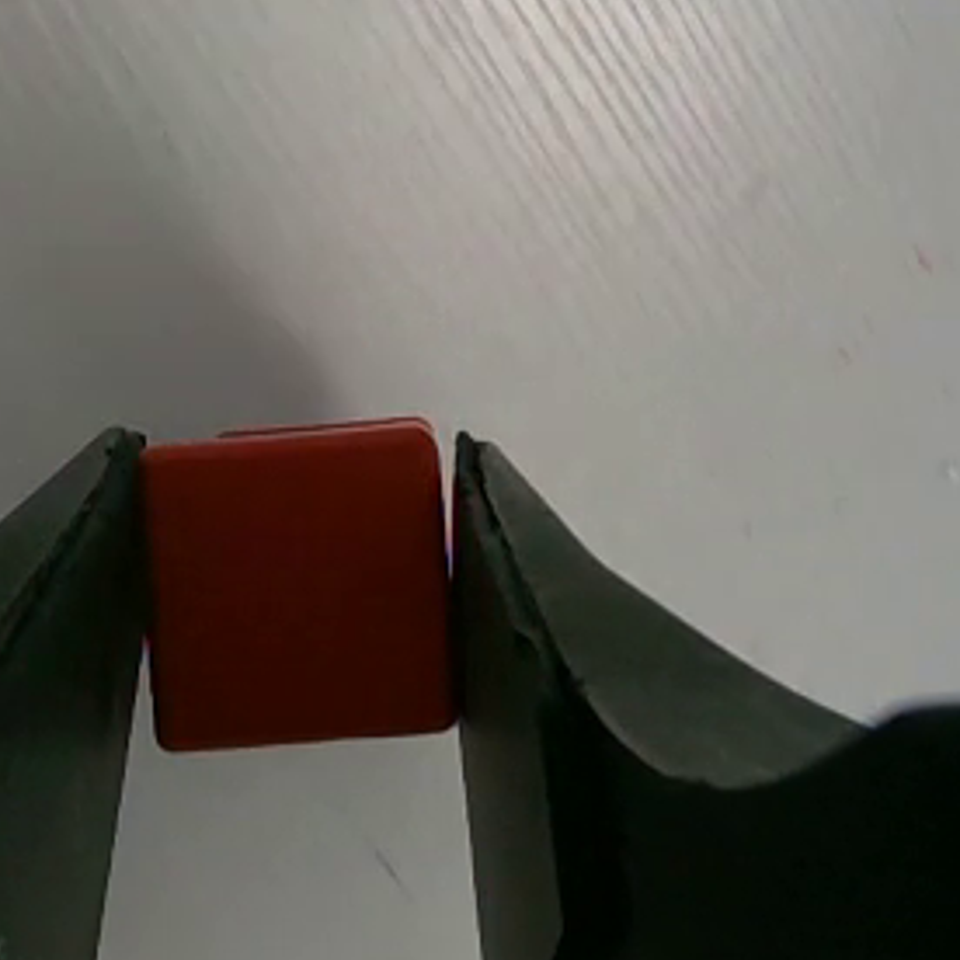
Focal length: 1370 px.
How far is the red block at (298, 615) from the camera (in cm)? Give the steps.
True size ≈ 3.2 cm
Edge pixels: (285, 428), (307, 737)
Size in pixels = sqrt((307 - 285)^2 + (737 - 428)^2) = 310 px
Distance = focal length * true size / size in pixels = 1370 * 3.2 / 310 = 14.1 cm
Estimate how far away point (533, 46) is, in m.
0.229
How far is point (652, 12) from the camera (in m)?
0.229
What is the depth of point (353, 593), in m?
0.140
